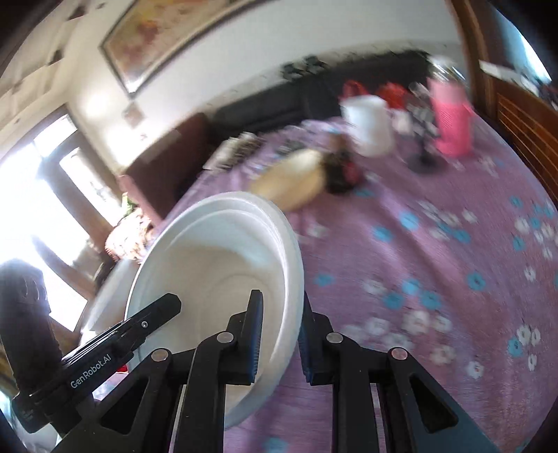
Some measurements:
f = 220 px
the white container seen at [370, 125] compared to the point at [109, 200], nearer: white container seen at [370, 125]
